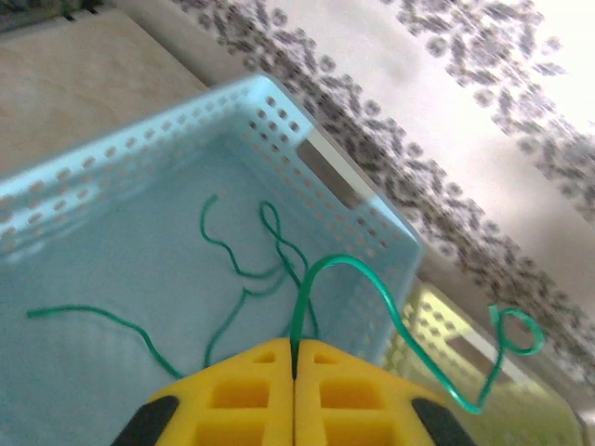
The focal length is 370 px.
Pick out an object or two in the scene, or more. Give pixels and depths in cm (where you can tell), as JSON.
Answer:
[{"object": "blue basket", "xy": [307, 122], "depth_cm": 31.2}, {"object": "green cable", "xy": [376, 282]}]

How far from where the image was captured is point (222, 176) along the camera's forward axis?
1.100ft

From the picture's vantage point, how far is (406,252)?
1.048 feet

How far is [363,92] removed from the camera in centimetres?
34.7

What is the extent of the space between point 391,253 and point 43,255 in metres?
0.267

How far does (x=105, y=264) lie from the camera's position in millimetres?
245

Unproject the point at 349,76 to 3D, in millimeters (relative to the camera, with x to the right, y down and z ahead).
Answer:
(54, -141, 343)

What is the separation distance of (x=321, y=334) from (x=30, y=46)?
334 millimetres

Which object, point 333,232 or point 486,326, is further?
point 486,326

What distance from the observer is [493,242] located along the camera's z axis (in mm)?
394

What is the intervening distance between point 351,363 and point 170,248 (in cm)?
22.5

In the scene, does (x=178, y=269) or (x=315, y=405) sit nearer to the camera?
(x=315, y=405)

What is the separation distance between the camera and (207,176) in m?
0.326

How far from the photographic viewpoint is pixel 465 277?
436 mm

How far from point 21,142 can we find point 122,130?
0.107 m

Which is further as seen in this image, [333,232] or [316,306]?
[333,232]

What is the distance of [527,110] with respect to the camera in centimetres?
30.3

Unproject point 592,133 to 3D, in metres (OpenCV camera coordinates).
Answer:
(0.247, -0.076, 0.296)
